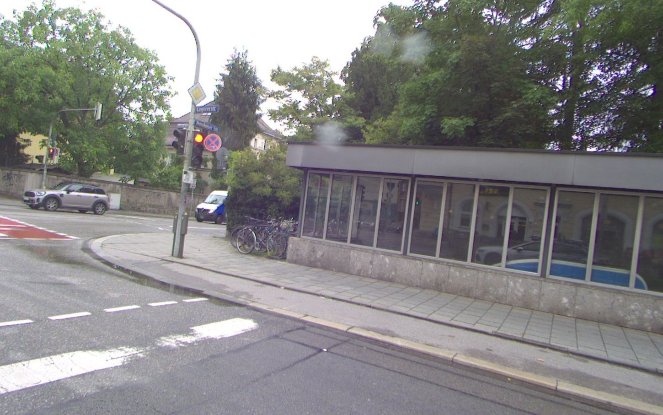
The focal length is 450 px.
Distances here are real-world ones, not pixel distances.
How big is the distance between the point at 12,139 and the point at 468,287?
30610 millimetres

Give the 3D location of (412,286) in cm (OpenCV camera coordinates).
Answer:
(180, 171, 1029)

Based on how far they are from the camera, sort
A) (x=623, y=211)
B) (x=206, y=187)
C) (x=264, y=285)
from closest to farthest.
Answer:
(x=264, y=285) → (x=623, y=211) → (x=206, y=187)

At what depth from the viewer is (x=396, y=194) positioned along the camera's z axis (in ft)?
48.8

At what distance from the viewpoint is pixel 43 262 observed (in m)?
8.02

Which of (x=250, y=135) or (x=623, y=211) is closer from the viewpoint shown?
(x=623, y=211)

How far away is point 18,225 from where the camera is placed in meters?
13.4

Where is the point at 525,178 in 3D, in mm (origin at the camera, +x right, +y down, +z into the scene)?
(3714, -533, 9021)

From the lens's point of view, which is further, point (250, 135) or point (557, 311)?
point (250, 135)

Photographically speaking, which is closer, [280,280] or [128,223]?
[280,280]

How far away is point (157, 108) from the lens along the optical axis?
34205 millimetres

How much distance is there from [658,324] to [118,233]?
15.1m

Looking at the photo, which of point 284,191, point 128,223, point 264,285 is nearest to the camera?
point 264,285

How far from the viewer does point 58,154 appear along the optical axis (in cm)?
2578

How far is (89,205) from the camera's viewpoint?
23.4 meters

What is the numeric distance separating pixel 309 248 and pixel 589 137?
359 inches

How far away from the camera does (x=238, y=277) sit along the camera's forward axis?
9.20 metres

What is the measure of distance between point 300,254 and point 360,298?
3624mm

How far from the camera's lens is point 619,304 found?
341 inches

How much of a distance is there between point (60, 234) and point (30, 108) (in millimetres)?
21255

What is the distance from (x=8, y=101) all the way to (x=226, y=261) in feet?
67.6

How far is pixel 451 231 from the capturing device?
1403cm

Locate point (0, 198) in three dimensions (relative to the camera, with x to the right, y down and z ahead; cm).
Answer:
(-1895, -48, 2447)
